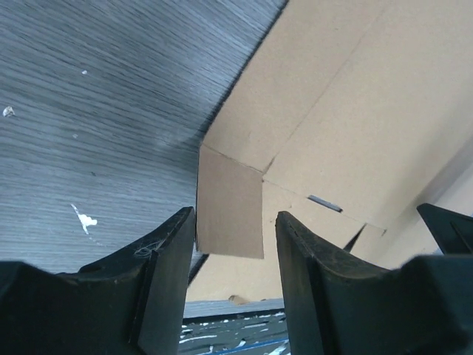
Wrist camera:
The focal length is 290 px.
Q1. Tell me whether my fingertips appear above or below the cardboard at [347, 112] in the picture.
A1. below

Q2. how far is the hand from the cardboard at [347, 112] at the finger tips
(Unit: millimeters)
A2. about 119 millimeters

